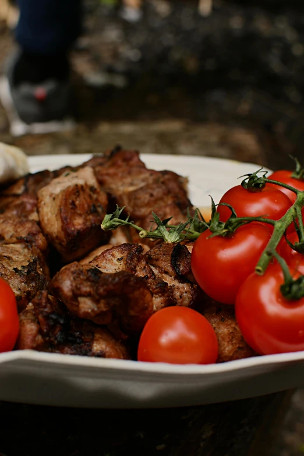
(1) How far is the red tomato at (228, 260) from me, looking through this camera in cm? Tell me briefly.
Solution: About 32.4cm from the camera.
(2) If I'm looking through this camera, how far away is the grilled meat chunk at (64, 332) in cm? Answer in a sentence.
Solution: Its depth is about 32.7cm.
(3) Straight-line distance, the grilled meat chunk at (64, 332) to pixel (116, 252) in cm? Answer in a sentence.
Solution: They're about 5.2cm apart.
(4) pixel (130, 338) further from lens than pixel (17, 373)
Reply YES or NO.
Solution: YES
